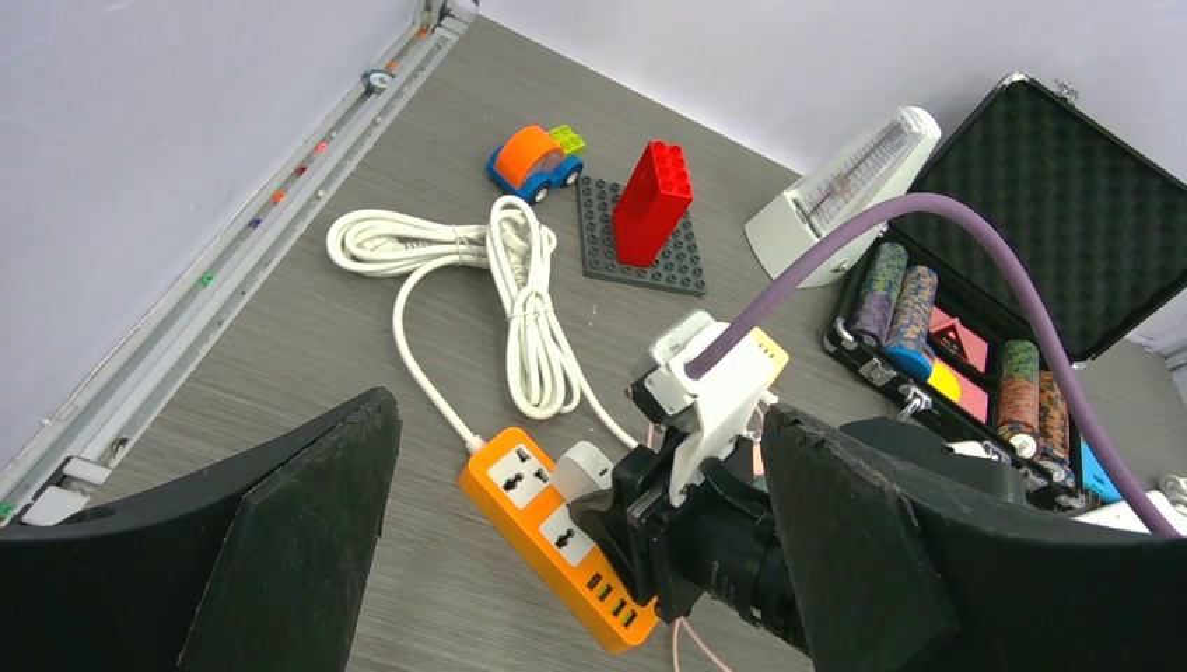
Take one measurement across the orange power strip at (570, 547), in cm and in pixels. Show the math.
Real size ≈ 15.9 cm
Opposite edges: (482, 448), (648, 633)
Size in pixels = sqrt((648 - 482)^2 + (633 - 448)^2) = 249 px
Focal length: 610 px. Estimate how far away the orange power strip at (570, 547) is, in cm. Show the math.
Depth = focal length * real size / size in pixels = 610 * 15.9 / 249 = 39.0 cm
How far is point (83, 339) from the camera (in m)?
0.39
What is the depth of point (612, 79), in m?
0.79
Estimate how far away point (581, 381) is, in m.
0.47
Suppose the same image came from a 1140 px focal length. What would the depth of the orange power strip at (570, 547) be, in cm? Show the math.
Depth = focal length * real size / size in pixels = 1140 * 15.9 / 249 = 72.8 cm
